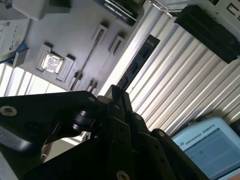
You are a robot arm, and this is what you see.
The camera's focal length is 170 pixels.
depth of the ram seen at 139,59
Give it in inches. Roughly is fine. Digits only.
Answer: 6
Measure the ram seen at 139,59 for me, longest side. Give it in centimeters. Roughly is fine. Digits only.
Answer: 5
